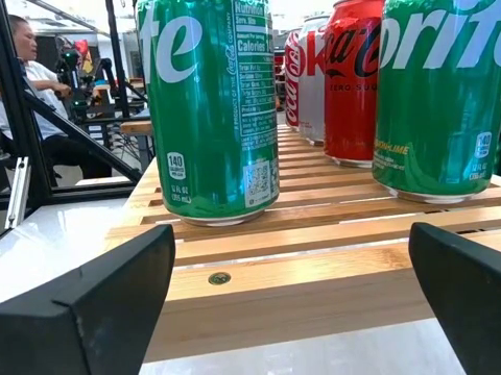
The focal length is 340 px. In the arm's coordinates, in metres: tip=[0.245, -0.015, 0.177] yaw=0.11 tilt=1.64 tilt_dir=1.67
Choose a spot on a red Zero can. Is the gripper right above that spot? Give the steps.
Red Zero can: pixel (354, 24)
Where the gripper would land: (296, 305)
Offset right in the image ≈ 0.058 m
Offset up in the image ≈ 0.160 m
Image right, in the arm's axes = (cos(yaw), sin(yaw)) = (cos(0.11), sin(0.11)) = (0.994, 0.110)
Image up, in the arm's axes = (-sin(yaw), cos(yaw)) = (-0.110, 0.994)
Move = offset right · image right + offset up · image up = 0.058 · (0.994, 0.110) + 0.160 · (-0.110, 0.994) = (0.040, 0.165) m
Goal = tip + move = (0.245, -0.015) + (0.040, 0.165) = (0.285, 0.150) m
Distance to move = √(0.040² + 0.165²) = 0.170 m
Lined up (within 0.02 m)? 0.170 ≥ 0.02, so no
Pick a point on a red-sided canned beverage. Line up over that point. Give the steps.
Red-sided canned beverage: pixel (312, 79)
Where the gripper would land: (296, 305)
Offset right in the image ≈ 0.042 m
Offset up in the image ≈ 0.257 m
Image right, in the arm's axes = (cos(yaw), sin(yaw)) = (cos(0.11), sin(0.11)) = (0.994, 0.110)
Image up, in the arm's axes = (-sin(yaw), cos(yaw)) = (-0.110, 0.994)
Move = offset right · image right + offset up · image up = 0.042 · (0.994, 0.110) + 0.257 · (-0.110, 0.994) = (0.013, 0.260) m
Goal = tip + move = (0.245, -0.015) + (0.013, 0.260) = (0.258, 0.245) m
Distance to move = √(0.013² + 0.260²) = 0.260 m
Lined up before moving (within 0.02 m)? 0.260 ≥ 0.02, so no
